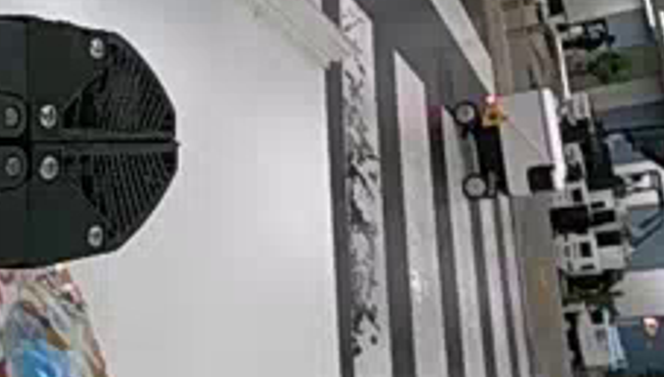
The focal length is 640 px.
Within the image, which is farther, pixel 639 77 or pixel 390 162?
pixel 639 77

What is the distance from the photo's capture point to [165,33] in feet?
1.494

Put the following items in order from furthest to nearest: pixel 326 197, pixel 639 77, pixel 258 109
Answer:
pixel 639 77
pixel 326 197
pixel 258 109

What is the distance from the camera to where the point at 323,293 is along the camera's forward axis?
0.622 metres

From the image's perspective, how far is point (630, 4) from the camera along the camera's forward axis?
14076 mm

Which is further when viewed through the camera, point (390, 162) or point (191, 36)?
point (390, 162)

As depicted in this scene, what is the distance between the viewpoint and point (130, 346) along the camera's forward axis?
392 mm

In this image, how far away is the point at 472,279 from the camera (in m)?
4.472

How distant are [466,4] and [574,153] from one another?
3753 mm

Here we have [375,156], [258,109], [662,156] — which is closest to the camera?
[258,109]

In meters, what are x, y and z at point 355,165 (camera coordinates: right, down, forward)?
(0.106, -0.105, 2.776)

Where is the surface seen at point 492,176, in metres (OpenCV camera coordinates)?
(1.182, -0.087, 4.606)

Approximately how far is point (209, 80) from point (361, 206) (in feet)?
7.482

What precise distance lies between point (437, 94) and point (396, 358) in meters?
2.032

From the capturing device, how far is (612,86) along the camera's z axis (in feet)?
47.386

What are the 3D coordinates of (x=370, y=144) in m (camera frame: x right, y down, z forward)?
(0.181, -0.207, 2.964)

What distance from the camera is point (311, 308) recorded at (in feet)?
1.946

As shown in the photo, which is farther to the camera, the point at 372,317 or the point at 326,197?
the point at 372,317

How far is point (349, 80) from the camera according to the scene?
284.6cm

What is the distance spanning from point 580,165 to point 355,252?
283.11 inches

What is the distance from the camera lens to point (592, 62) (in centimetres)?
1443.4

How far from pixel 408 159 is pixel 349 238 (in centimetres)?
102.7

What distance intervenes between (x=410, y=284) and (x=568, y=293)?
698.3 cm
